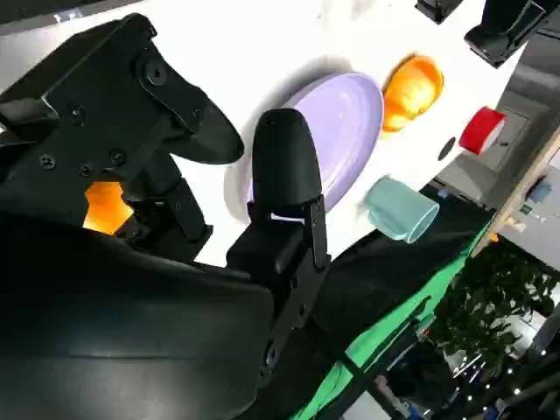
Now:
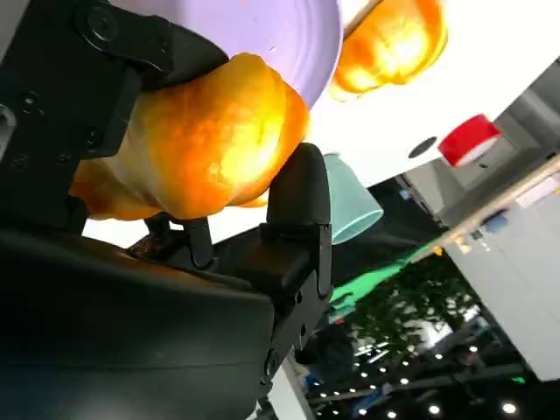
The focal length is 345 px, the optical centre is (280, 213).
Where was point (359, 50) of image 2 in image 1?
[392, 106]
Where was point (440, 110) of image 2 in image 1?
[451, 117]
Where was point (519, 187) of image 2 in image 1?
[547, 151]
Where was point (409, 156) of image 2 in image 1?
[439, 158]
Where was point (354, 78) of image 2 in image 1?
[394, 122]
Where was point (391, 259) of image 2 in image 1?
[455, 252]
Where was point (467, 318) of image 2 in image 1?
[555, 299]
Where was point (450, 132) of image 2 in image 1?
[464, 129]
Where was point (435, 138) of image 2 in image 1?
[454, 138]
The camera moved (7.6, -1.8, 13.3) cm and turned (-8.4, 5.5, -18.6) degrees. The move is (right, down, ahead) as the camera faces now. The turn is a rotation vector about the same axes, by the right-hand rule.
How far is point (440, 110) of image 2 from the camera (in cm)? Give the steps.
Same point in image 1: (451, 117)
Lens distortion: small
Corrected for the turn = (451, 117) rotated by (8.4, -5.5, 18.6) degrees = (447, 122)
Parallax in y = 122 - 110 = 12 px
Pixels from centre = 122 - 213 = -91 px
Depth = (focal length * move down - pixels from centre * move ahead) / parallax = (345 * (-1.8) - (-91) * 13.3) / 12 = (-621 - (-1210.3)) / 12 = 589.3 / 12 = 49.1 cm
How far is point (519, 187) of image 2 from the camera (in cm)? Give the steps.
Same point in image 1: (547, 151)
Lens distortion: small
Corrected for the turn = (547, 151) rotated by (8.4, -5.5, 18.6) degrees = (515, 185)
Parallax in x = 515 - 519 = -4 px, too small to triangulate
Depth: about 166.1 cm
